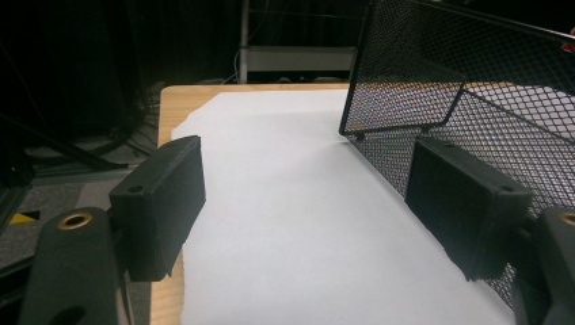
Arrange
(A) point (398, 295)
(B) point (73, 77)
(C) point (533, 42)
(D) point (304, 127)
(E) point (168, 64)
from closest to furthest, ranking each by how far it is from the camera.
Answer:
1. (C) point (533, 42)
2. (A) point (398, 295)
3. (D) point (304, 127)
4. (B) point (73, 77)
5. (E) point (168, 64)

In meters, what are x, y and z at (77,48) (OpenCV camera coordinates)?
(-0.839, -0.460, 1.168)

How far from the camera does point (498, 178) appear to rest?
0.258ft

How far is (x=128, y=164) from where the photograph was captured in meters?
1.28

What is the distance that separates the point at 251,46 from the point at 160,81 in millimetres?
637

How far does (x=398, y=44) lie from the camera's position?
260 millimetres

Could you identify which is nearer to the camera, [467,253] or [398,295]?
[467,253]

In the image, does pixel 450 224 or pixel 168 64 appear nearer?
pixel 450 224

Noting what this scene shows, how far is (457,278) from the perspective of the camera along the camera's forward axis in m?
0.21

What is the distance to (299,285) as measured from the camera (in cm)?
19.5

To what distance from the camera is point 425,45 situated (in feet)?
0.76

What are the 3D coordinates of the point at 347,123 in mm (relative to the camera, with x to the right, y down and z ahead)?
(69, -45, 337)

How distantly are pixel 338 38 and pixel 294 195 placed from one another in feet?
6.16

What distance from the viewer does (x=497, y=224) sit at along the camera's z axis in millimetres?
74

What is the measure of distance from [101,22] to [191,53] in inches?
27.06

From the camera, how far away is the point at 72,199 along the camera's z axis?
1.11 m

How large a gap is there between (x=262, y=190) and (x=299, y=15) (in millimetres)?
1758

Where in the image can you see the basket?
[475,87]
